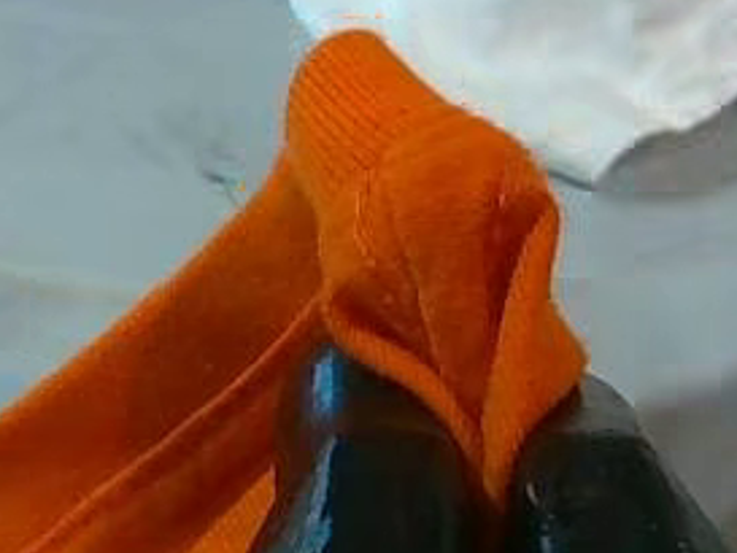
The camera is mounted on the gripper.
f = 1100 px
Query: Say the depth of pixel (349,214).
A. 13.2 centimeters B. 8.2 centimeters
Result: B
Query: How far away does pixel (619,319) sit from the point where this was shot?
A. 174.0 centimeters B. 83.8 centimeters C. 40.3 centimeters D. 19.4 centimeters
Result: D
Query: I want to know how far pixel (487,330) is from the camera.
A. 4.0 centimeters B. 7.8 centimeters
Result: B
